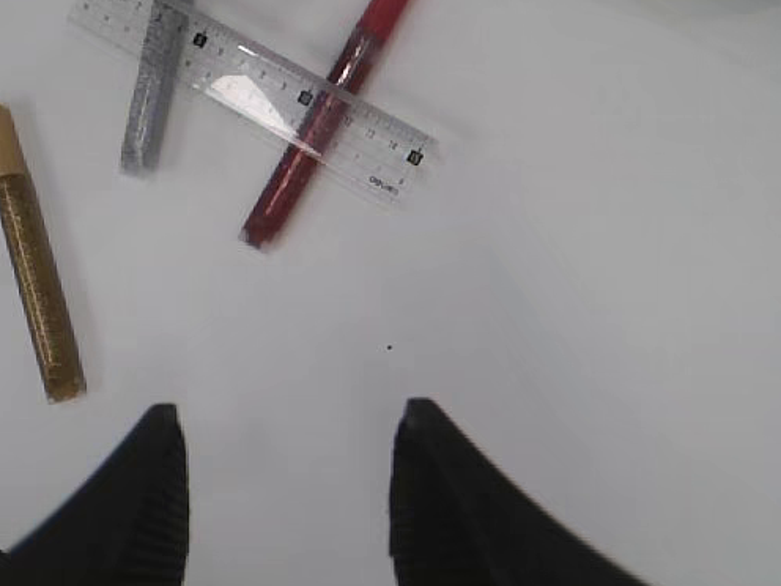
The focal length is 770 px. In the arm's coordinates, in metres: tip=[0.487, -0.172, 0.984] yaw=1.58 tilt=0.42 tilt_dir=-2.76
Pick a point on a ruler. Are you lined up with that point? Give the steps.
Ruler: pixel (377, 153)
Spot straight below the gripper: (352, 306)
Offset right in the picture ~ 0.011 m
Offset up in the picture ~ 0.061 m
Picture right, in the arm's axes = (cos(yaw), sin(yaw)) = (cos(1.58), sin(1.58)) = (-0.009, 1.000)
Picture up, in the arm's axes = (-sin(yaw), cos(yaw)) = (-1.000, -0.009)
Move = offset right * picture right + offset up * picture up = 0.011 * (-0.009, 1.000) + 0.061 * (-1.000, -0.009) = (-0.061, 0.010) m
New position = tip + move = (0.487, -0.172) + (-0.061, 0.010) = (0.426, -0.162) m
Length of the move = sqrt((-0.061)**2 + 0.010**2) = 0.062 m
Lined up (within 0.02 m)? 0.062 >= 0.02, so no
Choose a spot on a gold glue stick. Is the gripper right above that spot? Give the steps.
Gold glue stick: pixel (27, 240)
Spot straight below the gripper: (352, 306)
Offset right in the picture ~ -0.136 m
Offset up in the picture ~ 0.027 m
Picture right, in the arm's axes = (cos(yaw), sin(yaw)) = (cos(1.58), sin(1.58)) = (-0.009, 1.000)
Picture up, in the arm's axes = (-sin(yaw), cos(yaw)) = (-1.000, -0.009)
Move = offset right * picture right + offset up * picture up = -0.136 * (-0.009, 1.000) + 0.027 * (-1.000, -0.009) = (-0.026, -0.136) m
New position = tip + move = (0.487, -0.172) + (-0.026, -0.136) = (0.461, -0.308) m
Length of the move = sqrt((-0.026)**2 + (-0.136)**2) = 0.138 m
Lined up (within 0.02 m)? 0.138 >= 0.02, so no
